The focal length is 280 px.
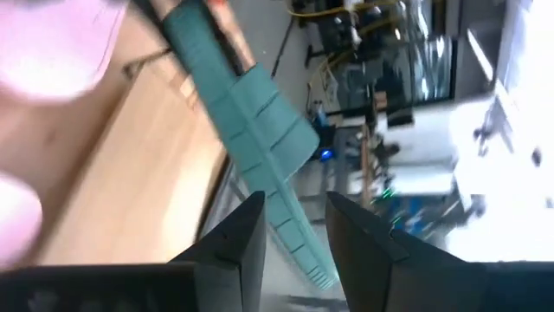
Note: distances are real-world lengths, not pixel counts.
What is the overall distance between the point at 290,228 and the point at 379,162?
397.5cm

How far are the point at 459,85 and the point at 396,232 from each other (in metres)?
4.755

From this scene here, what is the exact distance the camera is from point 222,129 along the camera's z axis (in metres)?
0.190

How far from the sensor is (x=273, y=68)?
3.289 meters

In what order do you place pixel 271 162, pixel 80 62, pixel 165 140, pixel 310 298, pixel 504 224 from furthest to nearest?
pixel 504 224, pixel 310 298, pixel 165 140, pixel 80 62, pixel 271 162

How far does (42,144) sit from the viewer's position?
0.303 meters

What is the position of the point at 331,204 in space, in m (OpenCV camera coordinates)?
(0.019, 0.017, 0.095)

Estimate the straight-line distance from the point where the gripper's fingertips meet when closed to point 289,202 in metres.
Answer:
0.088

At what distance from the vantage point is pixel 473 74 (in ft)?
12.674

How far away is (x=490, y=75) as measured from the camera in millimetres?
3657

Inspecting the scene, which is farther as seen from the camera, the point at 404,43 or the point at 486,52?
the point at 404,43

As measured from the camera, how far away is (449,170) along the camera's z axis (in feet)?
12.775

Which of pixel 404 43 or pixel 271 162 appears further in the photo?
pixel 404 43

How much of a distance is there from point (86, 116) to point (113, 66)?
89mm

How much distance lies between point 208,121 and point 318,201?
3.192 metres

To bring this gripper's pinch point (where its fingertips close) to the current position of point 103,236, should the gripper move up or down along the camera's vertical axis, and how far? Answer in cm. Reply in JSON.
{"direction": "down", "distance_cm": 7.2}

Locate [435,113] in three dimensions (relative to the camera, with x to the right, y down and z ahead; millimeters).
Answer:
(2328, -600, 4062)

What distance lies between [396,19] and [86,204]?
484.3cm

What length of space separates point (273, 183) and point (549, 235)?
182.94 inches

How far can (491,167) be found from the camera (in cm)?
367.9

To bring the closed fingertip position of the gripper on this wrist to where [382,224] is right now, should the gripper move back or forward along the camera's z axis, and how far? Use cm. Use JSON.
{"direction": "back", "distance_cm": 3.2}

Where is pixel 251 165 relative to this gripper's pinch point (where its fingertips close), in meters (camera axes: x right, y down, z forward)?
(-0.027, -0.011, 0.082)

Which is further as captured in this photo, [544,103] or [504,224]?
[504,224]

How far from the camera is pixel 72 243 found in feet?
0.917

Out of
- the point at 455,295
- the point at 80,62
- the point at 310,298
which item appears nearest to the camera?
the point at 455,295

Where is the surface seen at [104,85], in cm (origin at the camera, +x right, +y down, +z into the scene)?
(-23.2, -9.3, 37.7)

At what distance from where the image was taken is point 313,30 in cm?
473.2
